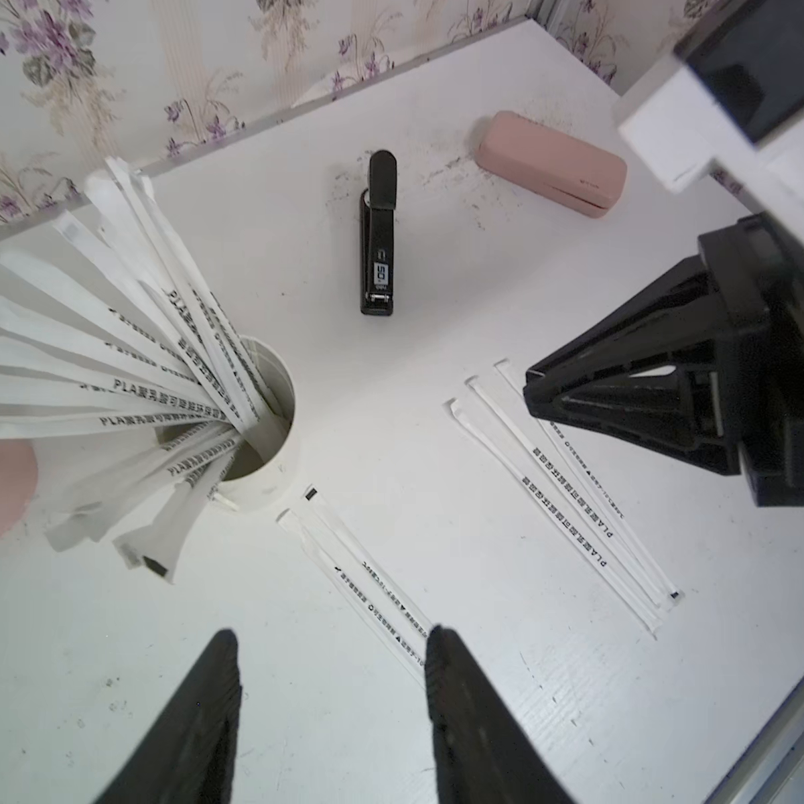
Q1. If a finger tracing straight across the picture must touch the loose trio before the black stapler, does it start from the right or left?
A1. Right.

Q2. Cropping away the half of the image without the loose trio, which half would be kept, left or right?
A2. Right.

